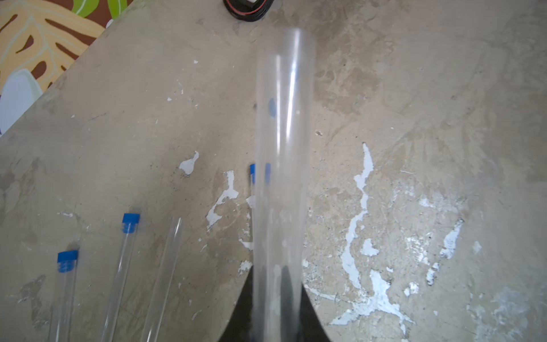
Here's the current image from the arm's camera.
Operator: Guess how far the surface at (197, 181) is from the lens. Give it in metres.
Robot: 0.239 metres
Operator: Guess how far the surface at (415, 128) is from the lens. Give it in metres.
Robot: 0.222 metres
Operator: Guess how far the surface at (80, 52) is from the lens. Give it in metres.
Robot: 0.364 metres
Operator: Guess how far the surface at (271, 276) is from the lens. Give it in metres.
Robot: 0.086 metres
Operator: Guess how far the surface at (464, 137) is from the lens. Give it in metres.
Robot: 0.211 metres
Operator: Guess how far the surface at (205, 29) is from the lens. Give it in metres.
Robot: 0.325 metres
